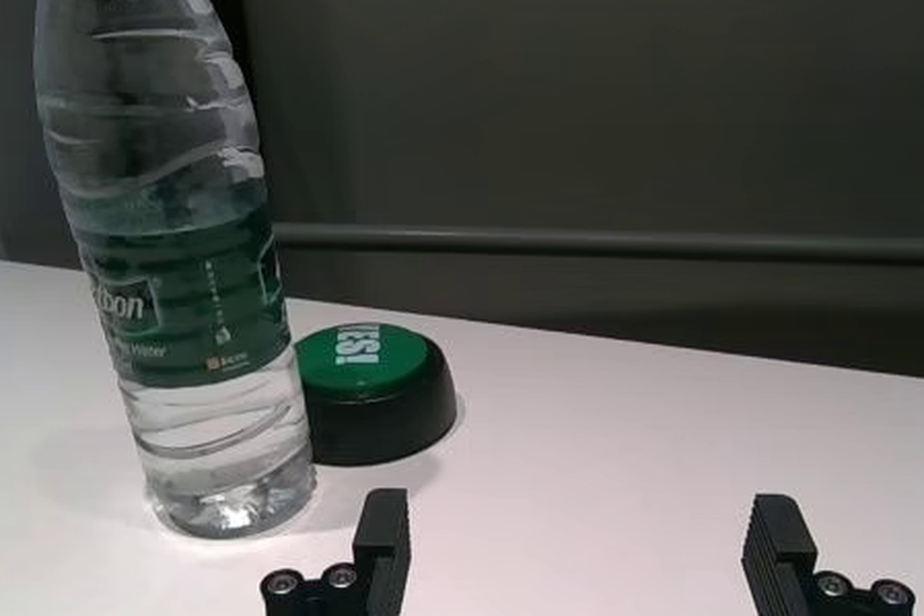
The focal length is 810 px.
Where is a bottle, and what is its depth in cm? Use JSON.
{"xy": [143, 101], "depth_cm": 23.0}
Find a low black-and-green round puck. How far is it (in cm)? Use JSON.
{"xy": [377, 380], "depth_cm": 34.6}
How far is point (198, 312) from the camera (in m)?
0.261
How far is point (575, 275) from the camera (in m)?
0.937
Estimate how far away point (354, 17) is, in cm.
82.0
